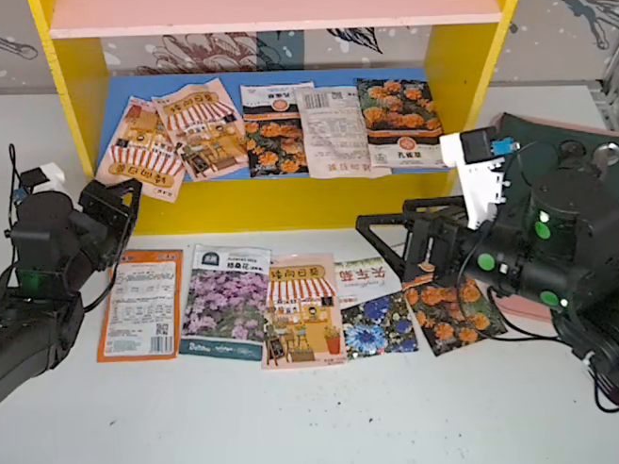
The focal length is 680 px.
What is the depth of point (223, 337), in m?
0.926
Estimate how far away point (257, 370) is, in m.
0.908
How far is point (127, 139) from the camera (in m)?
0.953
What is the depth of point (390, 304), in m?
0.961
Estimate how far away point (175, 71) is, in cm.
125.6
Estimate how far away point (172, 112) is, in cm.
99.7
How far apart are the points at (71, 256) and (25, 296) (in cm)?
6.0
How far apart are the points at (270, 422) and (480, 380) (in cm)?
28.4
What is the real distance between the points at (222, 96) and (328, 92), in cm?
15.8
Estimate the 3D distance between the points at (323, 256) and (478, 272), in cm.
40.3
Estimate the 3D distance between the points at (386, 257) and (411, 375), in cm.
34.0
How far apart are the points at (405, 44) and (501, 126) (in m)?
0.220
